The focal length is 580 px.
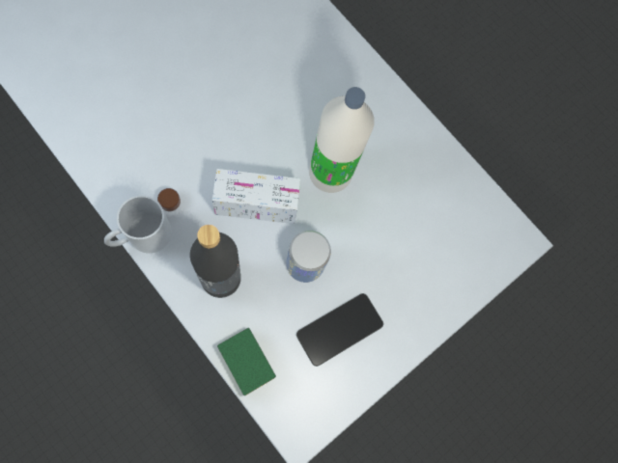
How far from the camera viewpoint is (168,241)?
1107 millimetres

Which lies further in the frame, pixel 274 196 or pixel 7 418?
pixel 7 418

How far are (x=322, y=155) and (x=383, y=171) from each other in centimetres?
20.8

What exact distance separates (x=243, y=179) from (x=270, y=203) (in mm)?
66

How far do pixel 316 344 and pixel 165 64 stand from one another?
65.5 cm

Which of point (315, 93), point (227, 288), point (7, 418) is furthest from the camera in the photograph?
point (7, 418)

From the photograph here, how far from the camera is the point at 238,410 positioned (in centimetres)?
189.3

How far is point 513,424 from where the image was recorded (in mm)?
1956

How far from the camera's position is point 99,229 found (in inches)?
79.48

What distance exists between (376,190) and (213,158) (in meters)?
0.332

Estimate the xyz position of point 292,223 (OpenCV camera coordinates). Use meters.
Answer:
(-0.033, -0.016, 1.138)

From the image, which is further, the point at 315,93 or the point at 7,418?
the point at 7,418

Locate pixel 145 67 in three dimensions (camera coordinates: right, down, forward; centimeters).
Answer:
(-34.0, -34.2, 120.9)

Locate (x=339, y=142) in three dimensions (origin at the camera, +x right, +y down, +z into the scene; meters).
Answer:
(0.049, -0.145, 0.944)

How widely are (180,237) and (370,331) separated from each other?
0.402 meters

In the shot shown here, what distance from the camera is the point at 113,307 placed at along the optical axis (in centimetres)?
194.9

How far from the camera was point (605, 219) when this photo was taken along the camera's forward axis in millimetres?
2197

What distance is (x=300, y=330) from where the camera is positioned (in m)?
1.078

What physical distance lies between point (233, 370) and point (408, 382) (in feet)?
3.559

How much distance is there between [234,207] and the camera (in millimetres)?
1080

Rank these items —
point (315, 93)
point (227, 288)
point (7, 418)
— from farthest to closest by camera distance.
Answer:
point (7, 418) > point (315, 93) > point (227, 288)

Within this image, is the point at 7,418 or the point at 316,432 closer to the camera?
the point at 316,432

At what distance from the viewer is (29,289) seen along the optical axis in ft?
6.369
